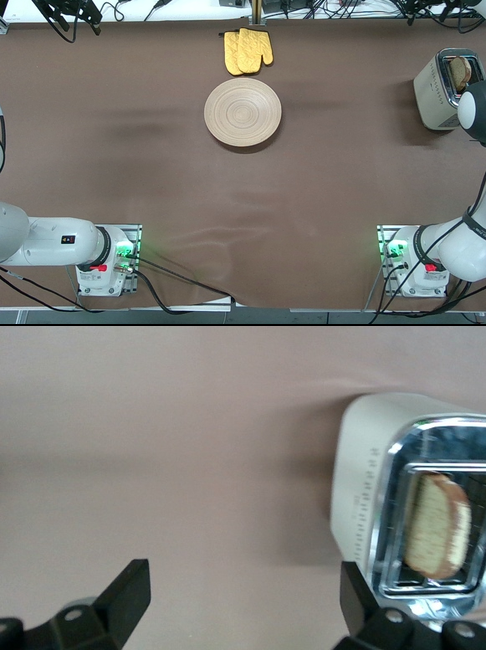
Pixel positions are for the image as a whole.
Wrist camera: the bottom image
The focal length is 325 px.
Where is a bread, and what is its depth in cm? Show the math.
Position in the image: (435, 527)
Opposite edges: (431, 578), (446, 476)
Apparent size = √((446 - 431)² + (578 - 476)²) = 103 px
Real size ≈ 10.6 cm
Depth = focal length · real size / apparent size = 325 · 10.6 / 103 = 33.4 cm
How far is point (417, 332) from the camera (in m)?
0.46
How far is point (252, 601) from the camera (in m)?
0.57
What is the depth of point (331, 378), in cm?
46.5
